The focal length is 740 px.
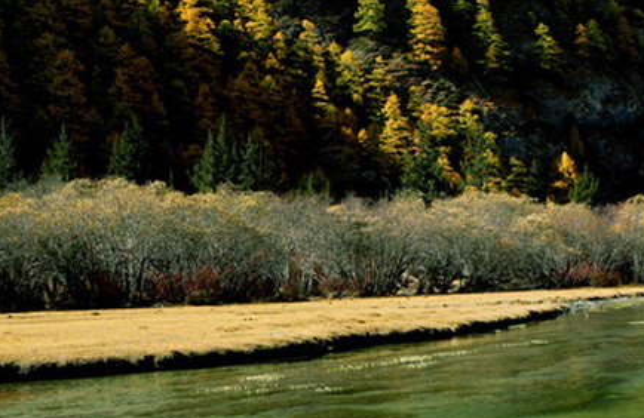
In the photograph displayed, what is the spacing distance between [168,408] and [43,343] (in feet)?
59.5

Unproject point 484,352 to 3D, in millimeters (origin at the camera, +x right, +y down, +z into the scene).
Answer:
(10043, 8862, 44697)

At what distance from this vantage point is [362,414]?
27979 millimetres

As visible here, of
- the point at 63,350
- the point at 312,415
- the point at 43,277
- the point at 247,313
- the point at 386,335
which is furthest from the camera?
the point at 43,277

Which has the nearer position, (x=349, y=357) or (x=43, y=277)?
(x=349, y=357)

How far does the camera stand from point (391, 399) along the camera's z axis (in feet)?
100

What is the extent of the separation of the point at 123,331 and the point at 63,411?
21.5m

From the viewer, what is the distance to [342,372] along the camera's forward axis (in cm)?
3903

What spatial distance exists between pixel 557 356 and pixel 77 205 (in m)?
54.1

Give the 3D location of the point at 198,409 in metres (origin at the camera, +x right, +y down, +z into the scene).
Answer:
(-4.95, 8.09, 29.81)

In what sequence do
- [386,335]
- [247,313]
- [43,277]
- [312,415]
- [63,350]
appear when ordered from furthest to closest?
[43,277] → [247,313] → [386,335] → [63,350] → [312,415]

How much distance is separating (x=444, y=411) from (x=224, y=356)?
64.2ft

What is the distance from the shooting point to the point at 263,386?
35.5 meters

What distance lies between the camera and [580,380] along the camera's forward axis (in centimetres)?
3338

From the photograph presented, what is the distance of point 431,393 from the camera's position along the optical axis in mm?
31535

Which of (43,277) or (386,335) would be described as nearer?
(386,335)

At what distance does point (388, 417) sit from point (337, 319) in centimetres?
3229

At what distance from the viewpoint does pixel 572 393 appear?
3033 centimetres

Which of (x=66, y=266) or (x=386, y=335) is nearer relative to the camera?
(x=386, y=335)

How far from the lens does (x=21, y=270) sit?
78450 mm

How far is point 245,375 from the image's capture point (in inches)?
1536

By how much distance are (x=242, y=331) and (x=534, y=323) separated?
26661 millimetres

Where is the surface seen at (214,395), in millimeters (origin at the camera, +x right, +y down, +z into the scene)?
(-4797, 8371, 33260)
